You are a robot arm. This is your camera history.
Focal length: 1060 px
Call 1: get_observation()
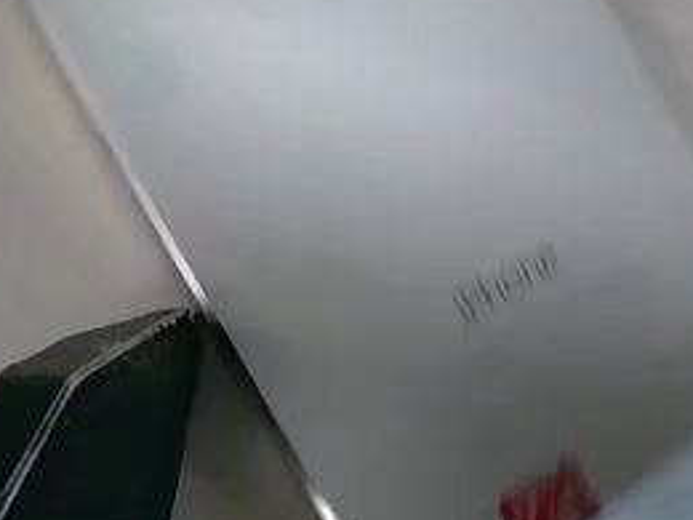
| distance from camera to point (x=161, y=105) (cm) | 10.6 |
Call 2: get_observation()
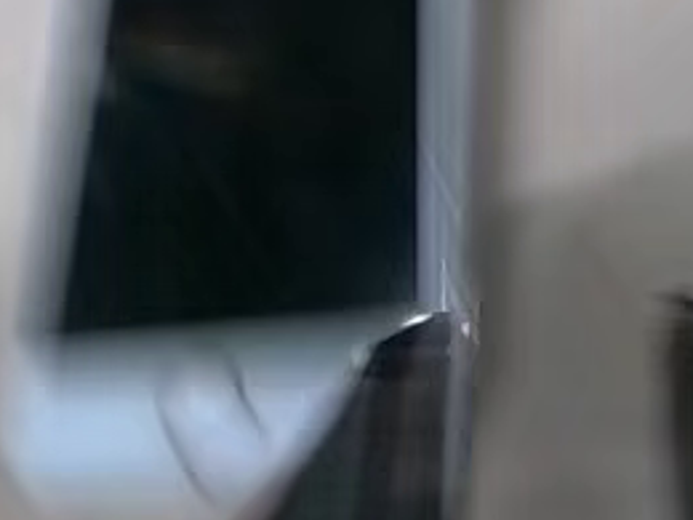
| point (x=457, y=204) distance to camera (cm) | 11.9 |
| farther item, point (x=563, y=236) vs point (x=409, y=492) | point (x=563, y=236) |
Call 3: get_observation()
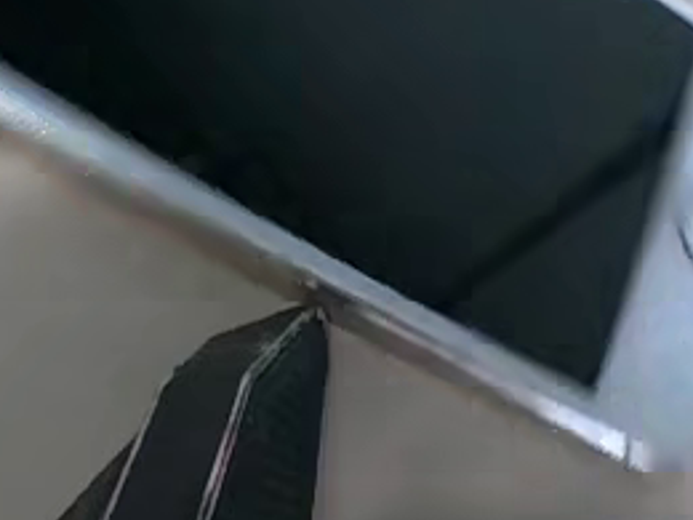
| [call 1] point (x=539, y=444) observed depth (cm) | 10.3 |
